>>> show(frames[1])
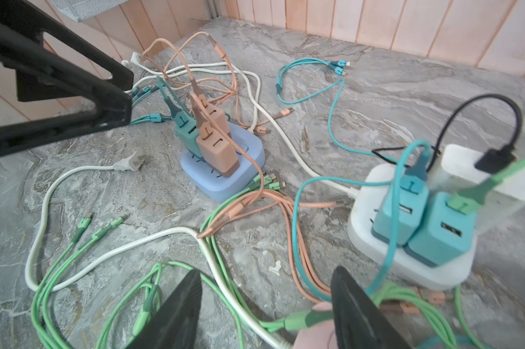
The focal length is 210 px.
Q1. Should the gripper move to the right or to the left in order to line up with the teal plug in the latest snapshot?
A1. right

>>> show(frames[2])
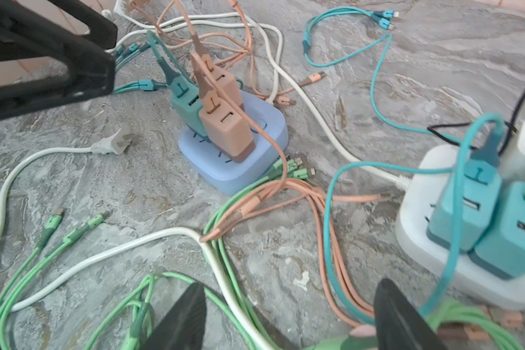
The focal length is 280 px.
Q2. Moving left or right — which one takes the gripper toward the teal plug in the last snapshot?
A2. right

